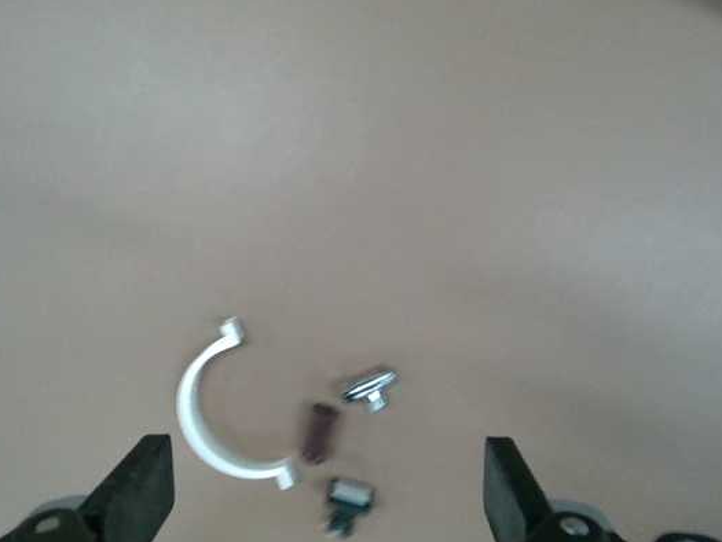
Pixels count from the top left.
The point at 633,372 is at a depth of 0.581 meters.
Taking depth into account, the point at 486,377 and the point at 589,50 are 0.359 meters apart.
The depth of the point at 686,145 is 0.544 meters.
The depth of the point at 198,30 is 0.550 meters.
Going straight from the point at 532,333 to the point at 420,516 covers 0.249 meters.
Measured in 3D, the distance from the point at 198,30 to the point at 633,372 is 0.591 meters.
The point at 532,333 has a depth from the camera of 0.579 meters.
